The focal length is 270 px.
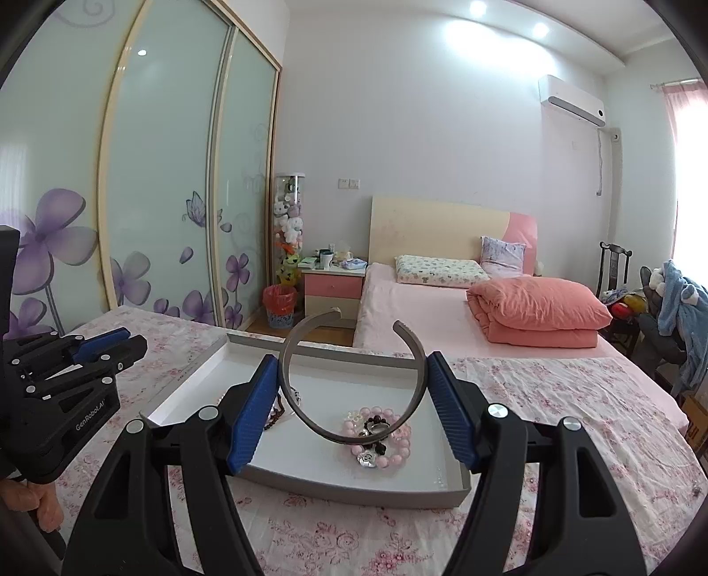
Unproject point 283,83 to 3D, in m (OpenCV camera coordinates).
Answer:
(-0.625, -1.832, 1.903)

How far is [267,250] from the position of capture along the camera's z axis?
91.23 inches

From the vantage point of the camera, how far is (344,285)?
2.00m

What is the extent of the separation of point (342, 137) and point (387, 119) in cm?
40.9

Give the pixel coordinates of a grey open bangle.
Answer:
(336, 432)

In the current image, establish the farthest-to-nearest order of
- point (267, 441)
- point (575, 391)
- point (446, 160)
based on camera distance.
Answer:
1. point (446, 160)
2. point (575, 391)
3. point (267, 441)

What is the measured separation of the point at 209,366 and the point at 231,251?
5.050 ft

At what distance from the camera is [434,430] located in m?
0.27

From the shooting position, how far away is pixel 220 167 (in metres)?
1.42

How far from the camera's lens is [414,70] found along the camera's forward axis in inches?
69.63

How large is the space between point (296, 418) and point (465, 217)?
2.14 metres

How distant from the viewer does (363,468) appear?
22.0cm

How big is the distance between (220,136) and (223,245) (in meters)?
0.70

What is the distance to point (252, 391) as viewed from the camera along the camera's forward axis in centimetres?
8.4

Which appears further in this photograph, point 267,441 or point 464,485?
point 267,441

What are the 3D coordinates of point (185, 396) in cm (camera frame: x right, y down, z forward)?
(-21.3, 13.8, 27.9)

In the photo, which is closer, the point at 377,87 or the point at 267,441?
the point at 267,441

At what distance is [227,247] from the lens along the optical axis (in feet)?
5.42
